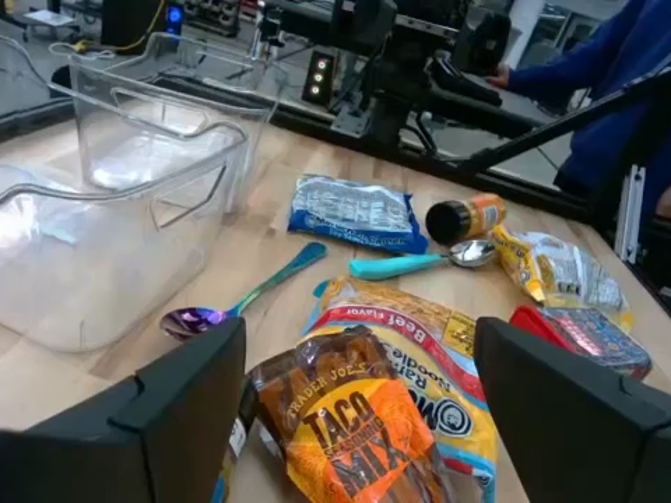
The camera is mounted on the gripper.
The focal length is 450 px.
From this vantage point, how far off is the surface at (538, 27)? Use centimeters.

466.7cm.

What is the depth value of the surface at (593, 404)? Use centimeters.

6.8cm.

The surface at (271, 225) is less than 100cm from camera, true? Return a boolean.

True

